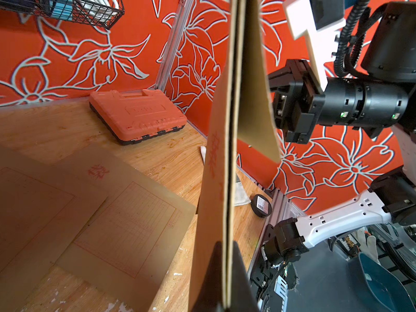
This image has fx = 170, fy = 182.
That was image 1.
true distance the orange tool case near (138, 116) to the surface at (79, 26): 25.8 centimetres
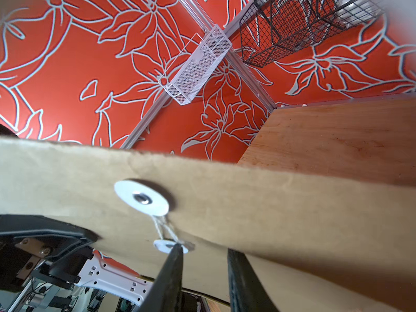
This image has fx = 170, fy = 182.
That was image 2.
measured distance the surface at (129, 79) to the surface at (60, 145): 67.6 centimetres
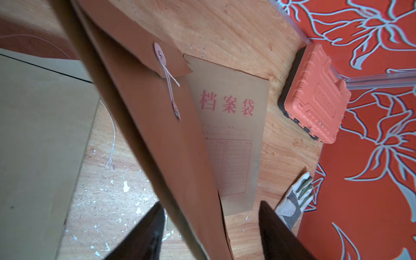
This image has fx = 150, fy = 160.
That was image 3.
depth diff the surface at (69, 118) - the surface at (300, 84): -16.1 centimetres
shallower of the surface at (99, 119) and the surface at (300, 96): The surface at (99, 119)
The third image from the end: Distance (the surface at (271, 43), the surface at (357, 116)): 50.9 centimetres
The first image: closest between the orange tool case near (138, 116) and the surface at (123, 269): The surface at (123, 269)
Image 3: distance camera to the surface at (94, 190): 24.3 centimetres
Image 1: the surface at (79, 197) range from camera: 41.7 centimetres
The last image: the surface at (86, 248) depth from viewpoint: 24.8 centimetres
